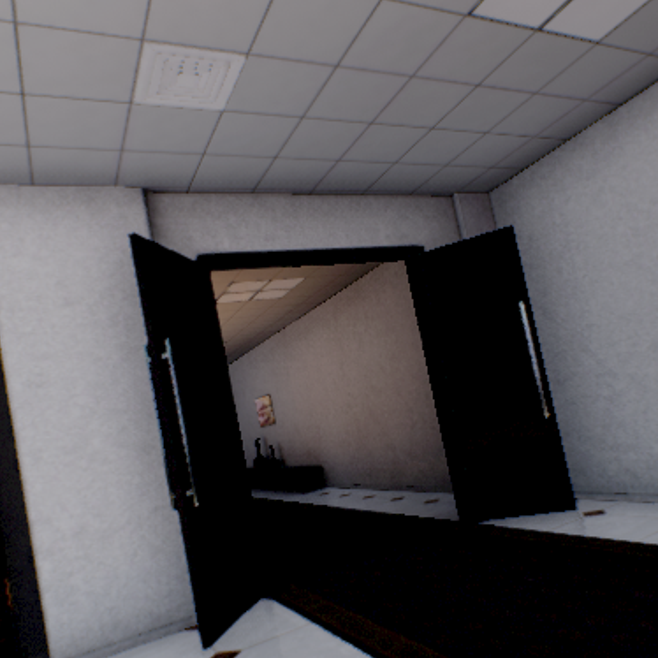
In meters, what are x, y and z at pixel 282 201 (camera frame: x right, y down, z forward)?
(-0.36, -1.01, 4.68)

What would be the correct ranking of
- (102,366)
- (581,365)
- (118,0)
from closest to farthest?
(118,0), (102,366), (581,365)

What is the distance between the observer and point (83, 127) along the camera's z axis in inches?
131

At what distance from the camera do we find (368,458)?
829 centimetres

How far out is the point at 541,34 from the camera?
323 centimetres

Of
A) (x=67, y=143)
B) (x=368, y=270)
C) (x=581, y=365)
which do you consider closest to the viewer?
(x=67, y=143)

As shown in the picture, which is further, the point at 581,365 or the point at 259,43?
the point at 581,365

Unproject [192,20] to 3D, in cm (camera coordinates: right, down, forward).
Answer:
(-60, -136, 268)

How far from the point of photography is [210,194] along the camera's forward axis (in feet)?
14.6

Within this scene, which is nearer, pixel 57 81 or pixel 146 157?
pixel 57 81

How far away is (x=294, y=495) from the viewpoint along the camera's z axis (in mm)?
9517

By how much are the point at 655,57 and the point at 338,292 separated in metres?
5.44

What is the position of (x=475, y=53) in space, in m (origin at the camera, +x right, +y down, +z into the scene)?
(0.84, -1.54, 3.30)

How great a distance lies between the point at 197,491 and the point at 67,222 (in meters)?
1.99

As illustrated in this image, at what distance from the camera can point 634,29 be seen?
3.34 meters

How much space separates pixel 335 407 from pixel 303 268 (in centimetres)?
300

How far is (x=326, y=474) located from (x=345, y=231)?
5.91m

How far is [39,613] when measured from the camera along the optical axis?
361 centimetres

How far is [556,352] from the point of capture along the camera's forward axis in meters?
4.96

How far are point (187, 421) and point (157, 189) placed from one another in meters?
1.76

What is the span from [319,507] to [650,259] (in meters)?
5.12

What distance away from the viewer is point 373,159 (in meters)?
4.38

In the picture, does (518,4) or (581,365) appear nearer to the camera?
(518,4)
